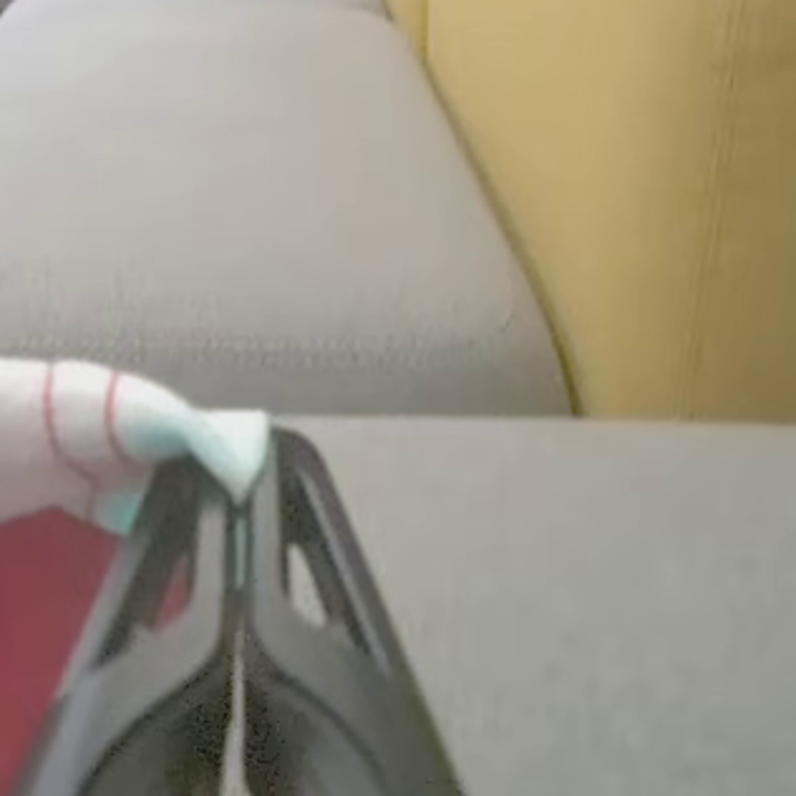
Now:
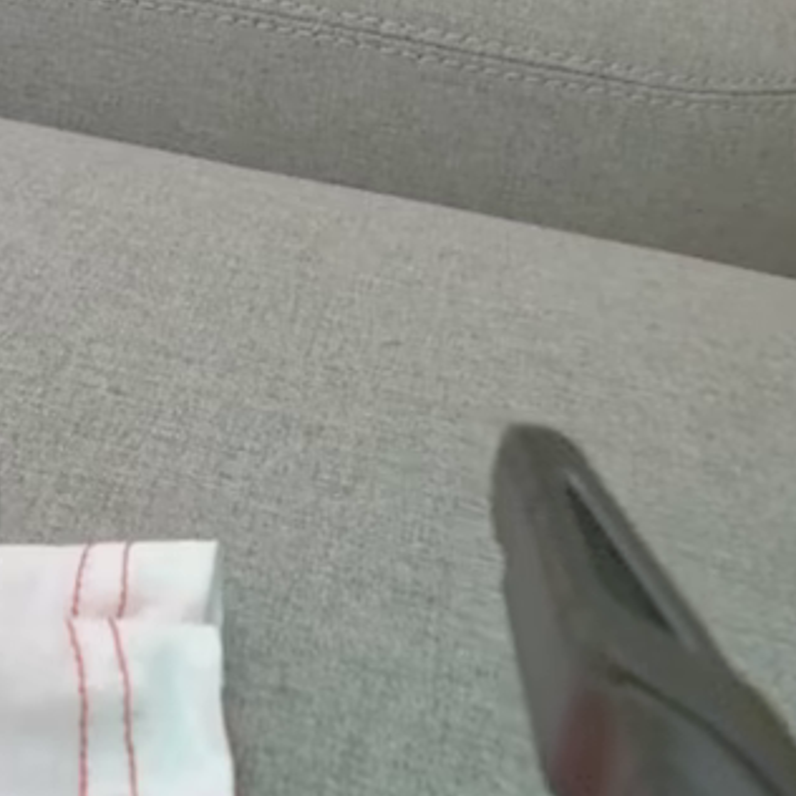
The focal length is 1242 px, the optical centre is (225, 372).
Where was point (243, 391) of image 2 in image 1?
hidden
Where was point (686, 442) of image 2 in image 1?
[384, 460]
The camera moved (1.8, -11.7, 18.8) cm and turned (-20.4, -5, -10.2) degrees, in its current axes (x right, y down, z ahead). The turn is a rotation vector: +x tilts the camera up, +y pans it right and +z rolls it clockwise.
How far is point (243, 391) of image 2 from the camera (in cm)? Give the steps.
Same point in image 1: hidden, so can't triangulate
Estimated depth ≈ 21.1 cm
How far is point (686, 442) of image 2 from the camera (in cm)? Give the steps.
Same point in image 1: (384, 460)
Lens distortion: small
With the camera's turn undone = (384, 460) rotated by (20.4, 5, 10.2) degrees = (526, 47)
Shift in y = 47 − 442 = -395 px
Pixels from centre = 47 − 372 = -325 px
Depth = (focal length × move down − pixels from centre × move ahead) ÷ shift = (1242 × (-11.7) − (-325) × 18.8) ÷ (-395) = (-14531.4 − (-6110)) ÷ (-395) = -8421.4 ÷ (-395) = 21.3 cm
